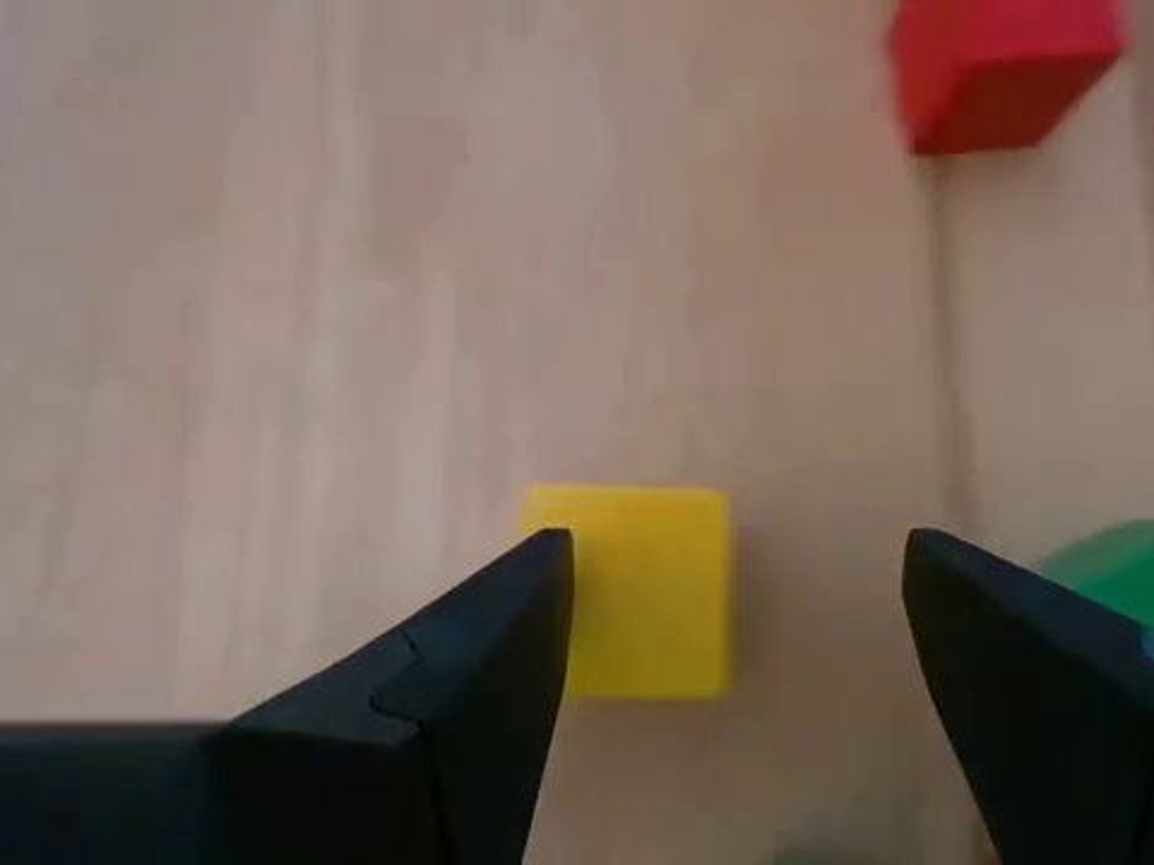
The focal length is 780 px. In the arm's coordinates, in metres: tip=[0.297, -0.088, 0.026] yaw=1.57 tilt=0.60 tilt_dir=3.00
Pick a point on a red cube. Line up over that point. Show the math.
Red cube: at (1001, 61)
Spot straight below the gripper: (733, 576)
Offset right in the picture ≈ 0.048 m
Offset up in the picture ≈ 0.087 m
Picture right, in the arm's axes = (cos(yaw), sin(yaw)) = (cos(1.57), sin(1.57)) = (0.001, 1.000)
Picture up, in the arm's axes = (-sin(yaw), cos(yaw)) = (-1.000, 0.001)
Move = offset right × picture right + offset up × picture up = 0.048 × (0.001, 1.000) + 0.087 × (-1.000, 0.001) = (-0.087, 0.048) m
New position = tip + move = (0.297, -0.088) + (-0.087, 0.048) = (0.210, -0.040) m
Distance to move = √((-0.087)² + 0.048²) = 0.099 m
Already lined up (within 0.02 m)? 0.099 ≥ 0.02, so no
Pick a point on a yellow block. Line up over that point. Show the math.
Yellow block: at (647, 532)
Spot straight below the gripper: (733, 576)
Offset right in the picture ≈ -0.012 m
Offset up in the picture ≈ 0.006 m
Picture right, in the arm's axes = (cos(yaw), sin(yaw)) = (cos(1.57), sin(1.57)) = (0.001, 1.000)
Picture up, in the arm's axes = (-sin(yaw), cos(yaw)) = (-1.000, 0.001)
Move = offset right × picture right + offset up × picture up = -0.012 × (0.001, 1.000) + 0.006 × (-1.000, 0.001) = (-0.006, -0.012) m
New position = tip + move = (0.297, -0.088) + (-0.006, -0.012) = (0.291, -0.100) m
Distance to move = √((-0.006)² + (-0.012)²) = 0.013 m
Already lined up (within 0.02 m)? 0.013 < 0.02, so yes
